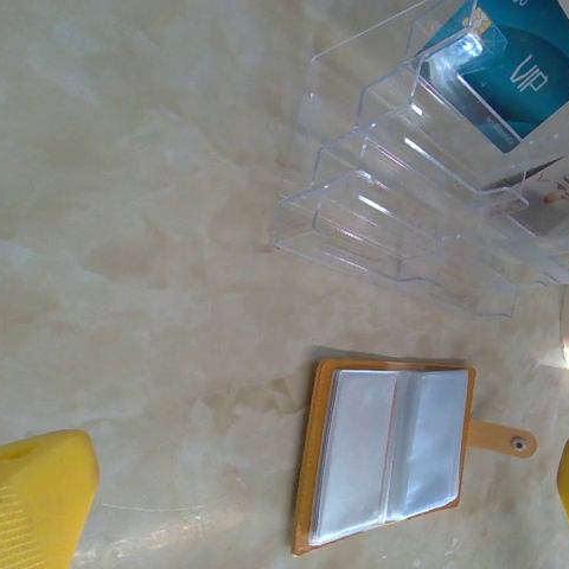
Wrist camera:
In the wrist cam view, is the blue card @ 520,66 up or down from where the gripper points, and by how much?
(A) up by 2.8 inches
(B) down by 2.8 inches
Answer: (A)
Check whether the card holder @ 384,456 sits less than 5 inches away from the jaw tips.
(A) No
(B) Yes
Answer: (A)
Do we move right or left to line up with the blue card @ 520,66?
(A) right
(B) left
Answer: (A)
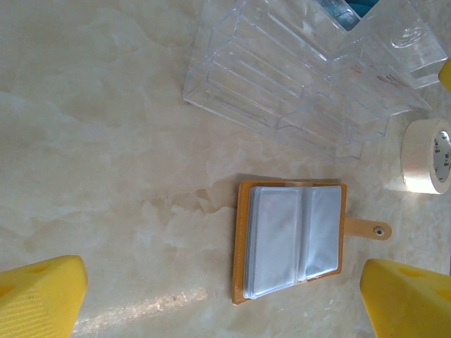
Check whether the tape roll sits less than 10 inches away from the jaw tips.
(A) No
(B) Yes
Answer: (A)
